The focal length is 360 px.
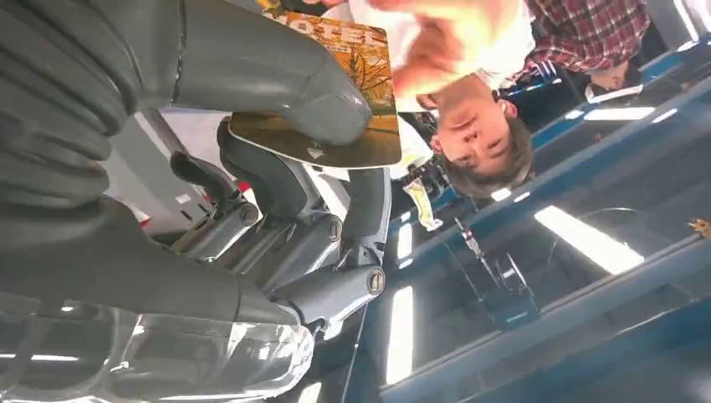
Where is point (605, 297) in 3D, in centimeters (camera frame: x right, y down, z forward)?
(153.8, 57.6, 221.5)

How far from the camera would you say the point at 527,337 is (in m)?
2.338

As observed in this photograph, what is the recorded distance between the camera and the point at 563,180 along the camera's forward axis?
3.586m

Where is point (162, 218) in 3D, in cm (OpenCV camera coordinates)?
(-72.5, 5.5, 134.9)

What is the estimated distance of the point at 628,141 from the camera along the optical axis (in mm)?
3439

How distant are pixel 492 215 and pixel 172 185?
3227mm

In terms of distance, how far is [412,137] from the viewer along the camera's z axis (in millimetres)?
2031

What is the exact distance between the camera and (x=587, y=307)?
2.244m

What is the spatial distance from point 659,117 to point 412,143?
2937mm

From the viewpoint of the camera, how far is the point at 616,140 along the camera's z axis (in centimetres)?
342.4

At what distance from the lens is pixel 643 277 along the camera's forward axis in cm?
213.7

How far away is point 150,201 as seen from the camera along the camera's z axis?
131.4 cm

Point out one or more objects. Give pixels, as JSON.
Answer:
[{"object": "orange card", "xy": [381, 93]}]
